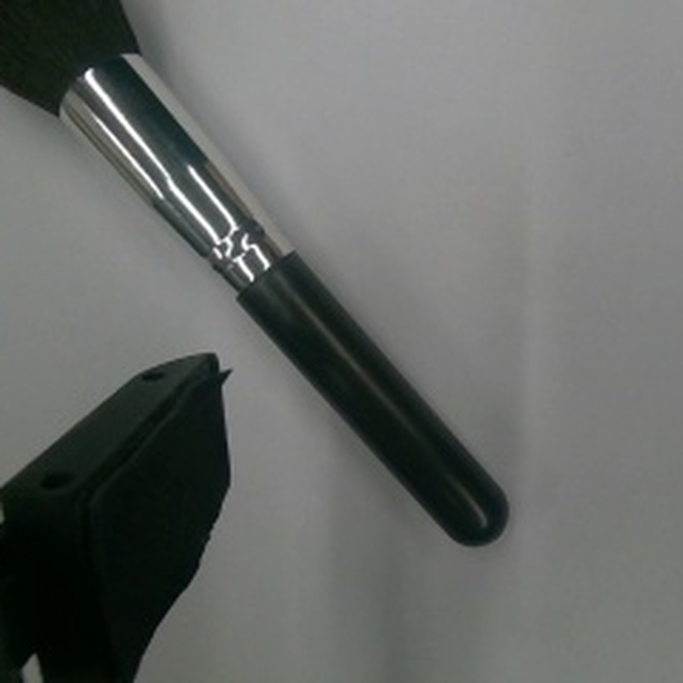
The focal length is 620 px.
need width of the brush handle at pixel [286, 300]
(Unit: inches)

0.6 inches.

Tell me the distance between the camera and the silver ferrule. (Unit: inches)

4.9 inches.

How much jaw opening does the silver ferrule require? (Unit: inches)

0.7 inches.

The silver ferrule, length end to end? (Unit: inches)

2.0 inches.

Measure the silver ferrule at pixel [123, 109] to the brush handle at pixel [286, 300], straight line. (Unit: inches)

2.0 inches.

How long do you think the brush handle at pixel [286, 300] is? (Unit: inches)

3.1 inches.

